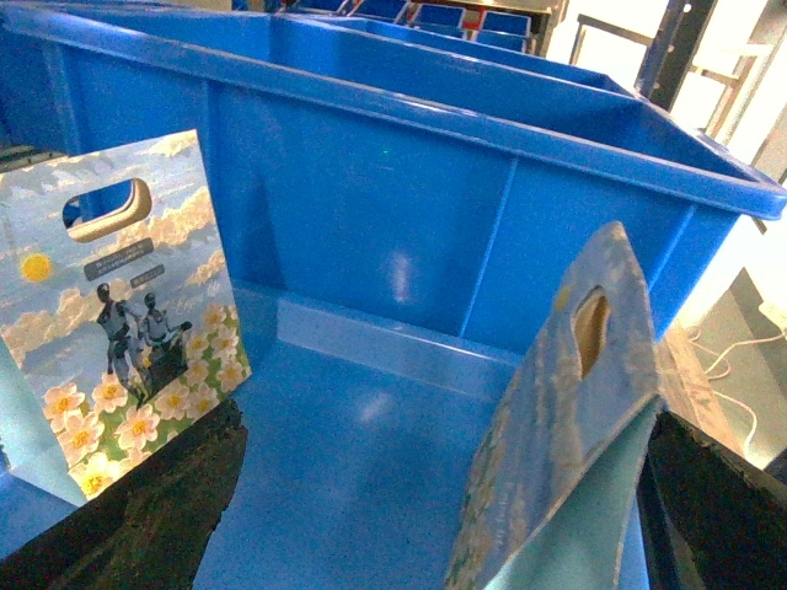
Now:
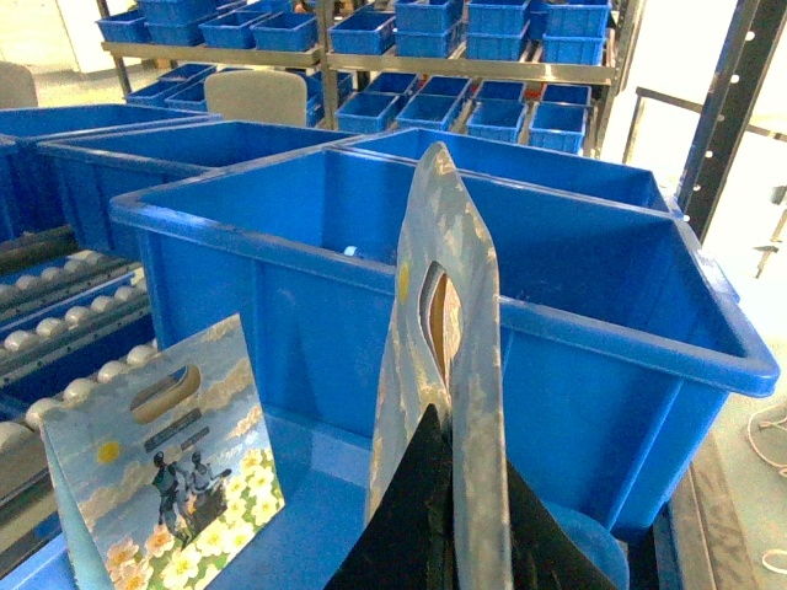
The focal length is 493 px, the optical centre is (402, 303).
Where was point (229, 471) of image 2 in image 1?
[189, 324]
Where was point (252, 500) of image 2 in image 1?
[216, 363]
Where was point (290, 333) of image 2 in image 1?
[252, 177]
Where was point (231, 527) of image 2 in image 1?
[194, 391]
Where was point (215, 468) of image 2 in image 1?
[173, 318]
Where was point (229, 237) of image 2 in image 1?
[171, 51]
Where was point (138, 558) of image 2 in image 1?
[85, 410]
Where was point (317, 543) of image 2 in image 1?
[293, 410]
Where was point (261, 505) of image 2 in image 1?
[226, 371]
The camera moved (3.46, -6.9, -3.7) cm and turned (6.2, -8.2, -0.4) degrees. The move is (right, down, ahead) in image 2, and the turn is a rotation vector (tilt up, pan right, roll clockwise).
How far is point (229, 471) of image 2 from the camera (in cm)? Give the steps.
Match in image 1: (189, 324)
Lens distortion: small
Corrected for the turn = (189, 324) rotated by (-6.2, 8.2, 0.4) degrees = (266, 374)
Parallax in y = 374 - 471 = -97 px
Pixels from centre = 374 - 303 = 71 px
Depth = (focal length * move down - pixels from centre * move ahead) / parallax = (493 * (-6.9) - 71 * (-3.7)) / (-97) = (-3401.7 - (-262.7)) / (-97) = -3139 / (-97) = 32.4 cm
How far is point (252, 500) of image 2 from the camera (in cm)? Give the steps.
Match in image 1: (216, 363)
Lens distortion: small
Corrected for the turn = (216, 363) rotated by (-6.2, 8.2, 0.4) degrees = (290, 413)
Parallax in y = 413 - 500 = -87 px
Pixels from centre = 413 - 303 = 110 px
Depth = (focal length * move down - pixels from centre * move ahead) / parallax = (493 * (-6.9) - 110 * (-3.7)) / (-87) = (-3401.7 - (-407)) / (-87) = -2994.7 / (-87) = 34.4 cm
